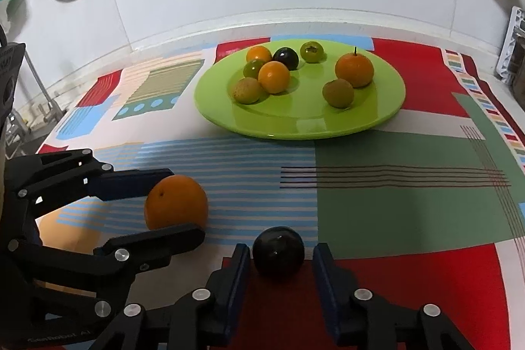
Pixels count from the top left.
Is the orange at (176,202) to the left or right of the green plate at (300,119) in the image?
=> left
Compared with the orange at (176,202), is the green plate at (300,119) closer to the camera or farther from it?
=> farther
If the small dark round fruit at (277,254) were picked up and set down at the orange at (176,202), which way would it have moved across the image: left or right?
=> left
